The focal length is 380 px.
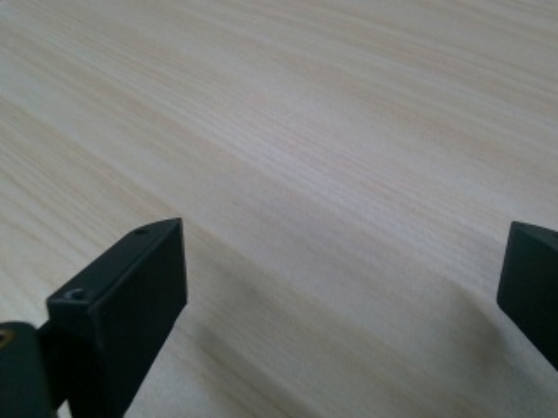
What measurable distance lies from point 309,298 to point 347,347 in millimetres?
17

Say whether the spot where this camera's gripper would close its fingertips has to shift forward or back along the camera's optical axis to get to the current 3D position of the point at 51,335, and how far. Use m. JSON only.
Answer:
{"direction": "back", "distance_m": 0.051}

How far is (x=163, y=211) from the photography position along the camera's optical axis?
128mm

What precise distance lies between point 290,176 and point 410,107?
0.054 m

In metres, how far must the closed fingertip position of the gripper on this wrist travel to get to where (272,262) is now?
0.021

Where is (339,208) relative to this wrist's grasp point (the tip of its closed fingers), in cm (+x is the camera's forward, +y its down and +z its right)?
(1.0, -0.7, 0.3)

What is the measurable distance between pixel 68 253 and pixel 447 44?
16.3cm

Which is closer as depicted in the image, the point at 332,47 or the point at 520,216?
the point at 520,216

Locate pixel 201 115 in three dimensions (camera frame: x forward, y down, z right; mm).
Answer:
(147, -36, -29)

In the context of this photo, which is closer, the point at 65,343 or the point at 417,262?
the point at 65,343

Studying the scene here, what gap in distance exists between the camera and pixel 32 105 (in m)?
0.158

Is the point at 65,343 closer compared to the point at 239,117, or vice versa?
the point at 65,343

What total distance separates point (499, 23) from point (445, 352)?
142 mm

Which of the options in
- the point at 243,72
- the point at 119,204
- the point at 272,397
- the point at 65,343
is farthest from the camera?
the point at 243,72

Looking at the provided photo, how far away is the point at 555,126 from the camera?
0.129m

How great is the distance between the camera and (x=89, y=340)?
0.059m

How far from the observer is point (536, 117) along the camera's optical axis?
0.431 ft

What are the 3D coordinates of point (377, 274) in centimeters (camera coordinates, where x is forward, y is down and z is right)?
(11.0, 1.9, 2.9)

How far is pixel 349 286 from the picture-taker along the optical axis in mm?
109

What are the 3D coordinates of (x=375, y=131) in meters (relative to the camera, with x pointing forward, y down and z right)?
(0.135, -0.028, 0.035)

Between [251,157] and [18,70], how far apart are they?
0.116m

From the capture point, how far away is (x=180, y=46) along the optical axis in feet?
0.551

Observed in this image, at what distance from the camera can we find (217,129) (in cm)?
14.3

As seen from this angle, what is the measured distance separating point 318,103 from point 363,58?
0.031m

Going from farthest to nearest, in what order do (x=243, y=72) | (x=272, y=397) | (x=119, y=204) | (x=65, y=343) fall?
1. (x=243, y=72)
2. (x=119, y=204)
3. (x=272, y=397)
4. (x=65, y=343)

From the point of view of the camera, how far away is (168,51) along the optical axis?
16.7cm

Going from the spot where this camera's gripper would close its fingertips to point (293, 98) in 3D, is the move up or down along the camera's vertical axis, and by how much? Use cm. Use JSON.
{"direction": "up", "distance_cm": 4.9}
